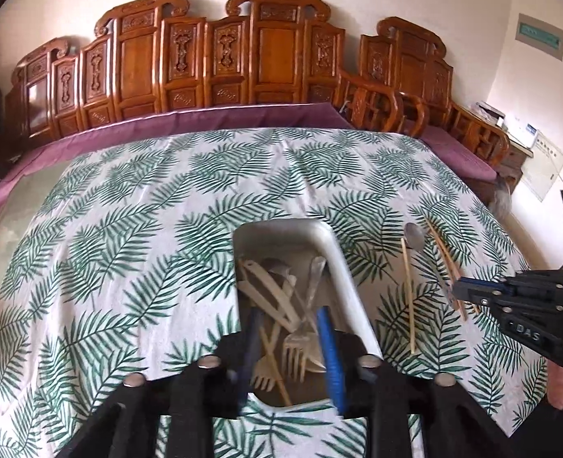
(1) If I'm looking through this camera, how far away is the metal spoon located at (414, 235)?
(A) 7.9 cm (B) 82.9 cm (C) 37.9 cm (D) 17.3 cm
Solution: C
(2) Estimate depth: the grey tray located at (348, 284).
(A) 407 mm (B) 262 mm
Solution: B
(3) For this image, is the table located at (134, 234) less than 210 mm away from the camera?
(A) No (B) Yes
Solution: A
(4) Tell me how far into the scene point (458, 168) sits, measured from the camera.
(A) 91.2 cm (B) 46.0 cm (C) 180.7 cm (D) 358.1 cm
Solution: A
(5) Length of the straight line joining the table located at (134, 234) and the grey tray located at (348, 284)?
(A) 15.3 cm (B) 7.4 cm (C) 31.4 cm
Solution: C
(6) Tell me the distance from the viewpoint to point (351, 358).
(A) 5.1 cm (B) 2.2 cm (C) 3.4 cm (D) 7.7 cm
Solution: D
